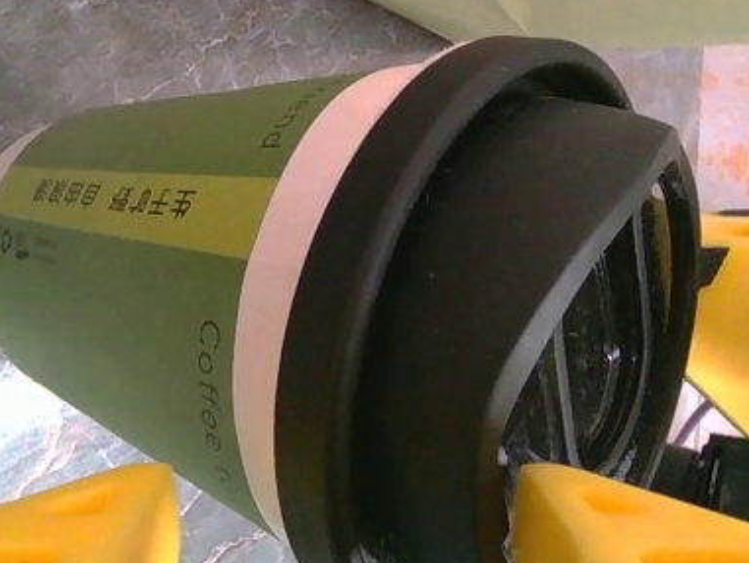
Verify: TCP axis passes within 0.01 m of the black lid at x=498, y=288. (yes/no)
No
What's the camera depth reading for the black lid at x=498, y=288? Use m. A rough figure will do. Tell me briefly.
It's roughly 0.08 m from the lens.
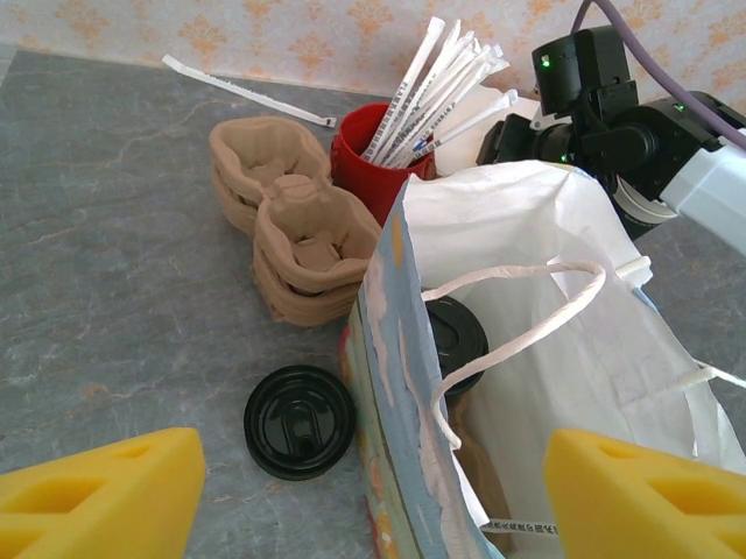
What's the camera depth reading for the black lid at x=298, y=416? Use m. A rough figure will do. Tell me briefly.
It's roughly 0.39 m from the lens.
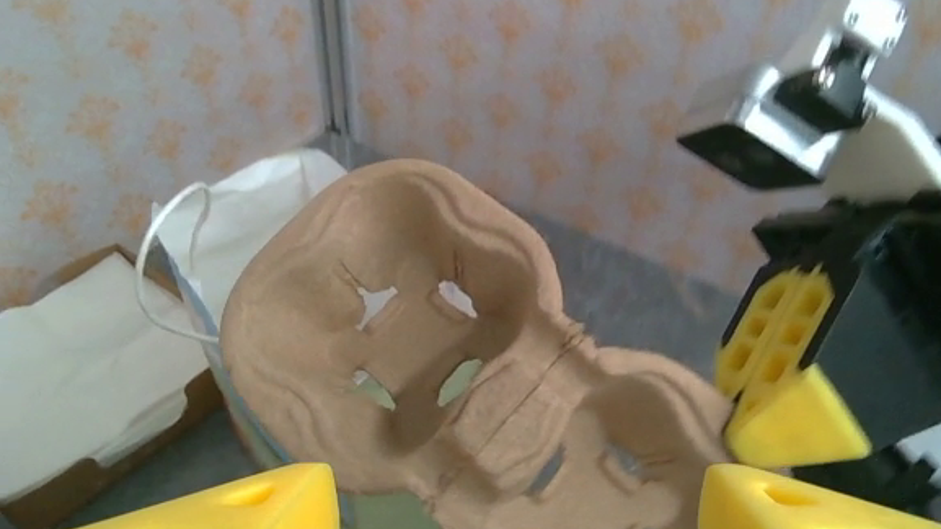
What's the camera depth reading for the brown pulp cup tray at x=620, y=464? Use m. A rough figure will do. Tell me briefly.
It's roughly 0.24 m from the lens.
